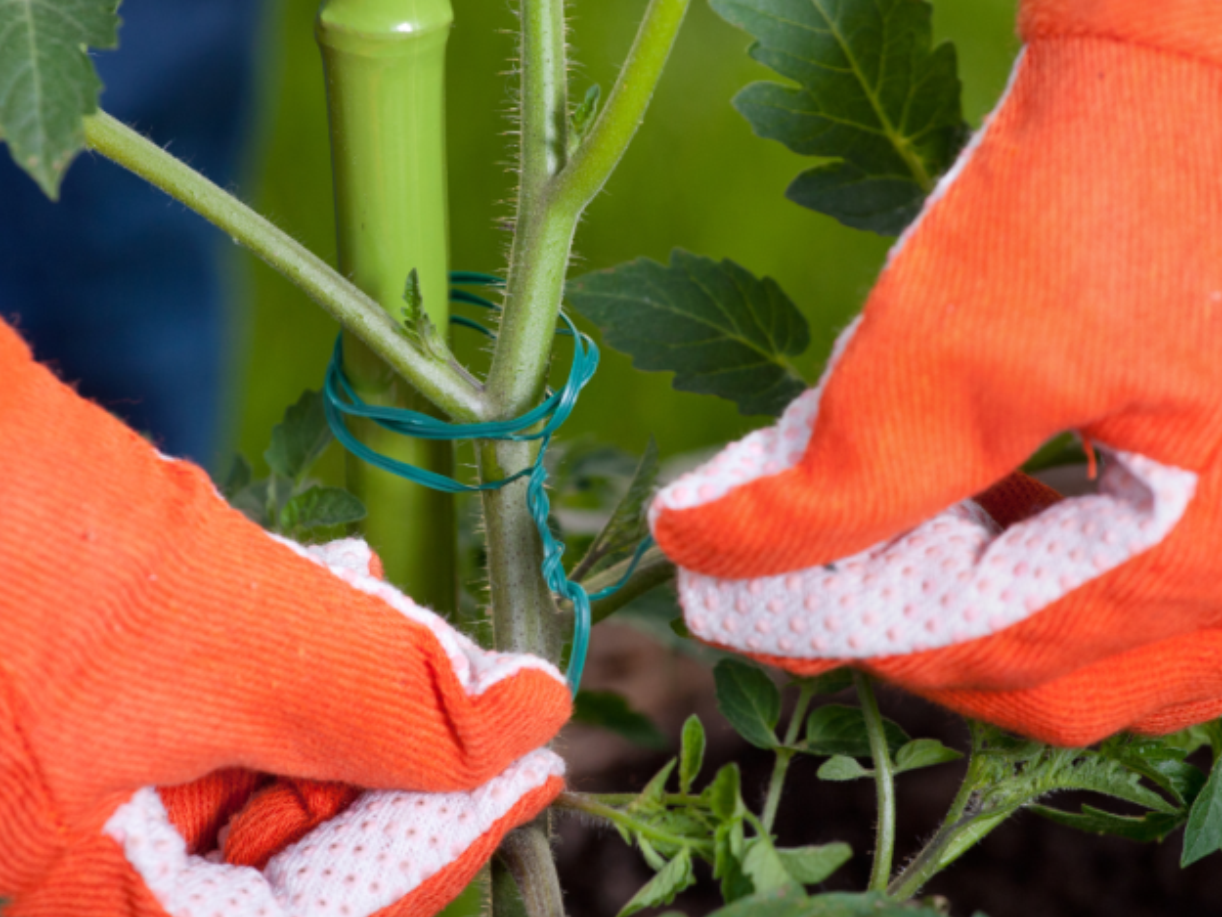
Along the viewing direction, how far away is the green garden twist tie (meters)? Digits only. 0.462
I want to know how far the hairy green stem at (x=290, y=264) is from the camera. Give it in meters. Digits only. 0.457
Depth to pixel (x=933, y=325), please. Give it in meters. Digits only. 0.403
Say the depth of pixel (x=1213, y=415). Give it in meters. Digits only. 0.402
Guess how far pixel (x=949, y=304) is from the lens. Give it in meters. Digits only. 0.404
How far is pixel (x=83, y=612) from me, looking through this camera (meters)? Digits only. 0.409
